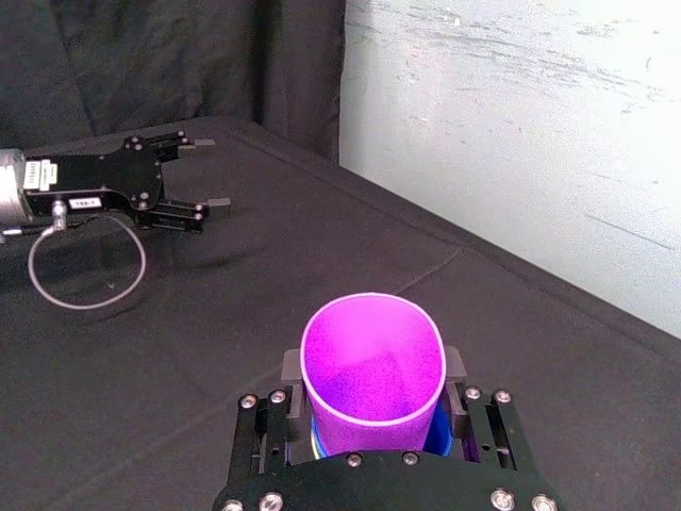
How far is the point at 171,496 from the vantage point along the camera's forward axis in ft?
0.815

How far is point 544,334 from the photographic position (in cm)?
37.0

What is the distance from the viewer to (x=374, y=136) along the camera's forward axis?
37.81 inches

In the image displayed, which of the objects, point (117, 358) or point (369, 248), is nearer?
point (117, 358)

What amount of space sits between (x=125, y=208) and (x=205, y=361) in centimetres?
14.2

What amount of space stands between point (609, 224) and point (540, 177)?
5.02 inches

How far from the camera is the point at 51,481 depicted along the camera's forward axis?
0.252m

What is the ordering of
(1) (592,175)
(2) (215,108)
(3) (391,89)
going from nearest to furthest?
(1) (592,175)
(2) (215,108)
(3) (391,89)

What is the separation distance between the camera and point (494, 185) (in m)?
0.761

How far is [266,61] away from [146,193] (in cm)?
57.2

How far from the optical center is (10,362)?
321 millimetres

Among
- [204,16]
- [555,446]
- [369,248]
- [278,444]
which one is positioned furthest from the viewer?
[204,16]

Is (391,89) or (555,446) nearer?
(555,446)

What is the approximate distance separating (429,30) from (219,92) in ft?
1.320

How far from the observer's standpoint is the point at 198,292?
39.6 cm

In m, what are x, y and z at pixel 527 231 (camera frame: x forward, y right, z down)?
(0.740, 0.323, -0.054)

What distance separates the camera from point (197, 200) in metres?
0.538

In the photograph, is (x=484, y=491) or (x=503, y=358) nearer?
(x=484, y=491)

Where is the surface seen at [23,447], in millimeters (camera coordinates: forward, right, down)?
(268, -207, 120)

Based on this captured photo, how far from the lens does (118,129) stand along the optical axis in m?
0.718

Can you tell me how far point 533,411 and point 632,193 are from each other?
0.441 m

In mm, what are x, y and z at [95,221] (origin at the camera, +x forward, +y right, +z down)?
(485, -291, -47)

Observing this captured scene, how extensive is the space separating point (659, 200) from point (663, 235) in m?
0.050
